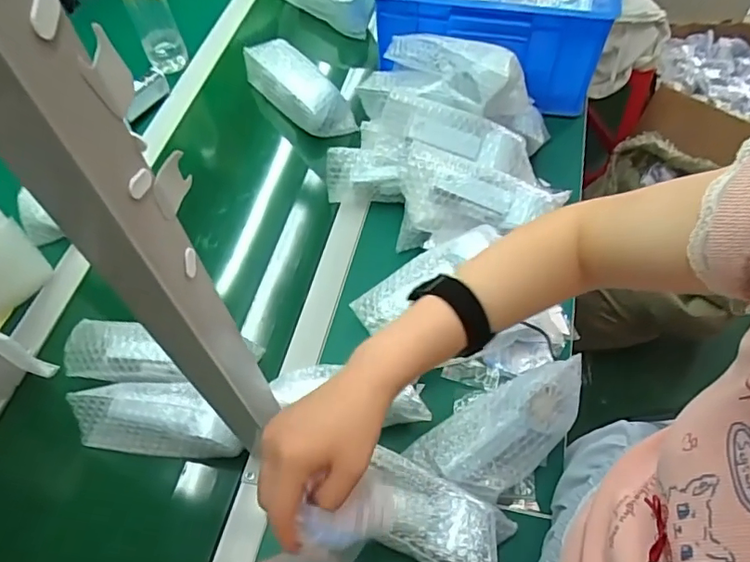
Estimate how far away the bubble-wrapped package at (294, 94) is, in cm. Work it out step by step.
Opposite edges: (248, 46), (350, 134)
Actual span: about 21.5 cm
Span in pixels = sqrt((350 - 248)^2 + (134 - 46)^2) = 135 px
Focal length: about 520 px
Distance = focal length * actual span / span in pixels = 520 * 21.5 / 135 = 82.8 cm
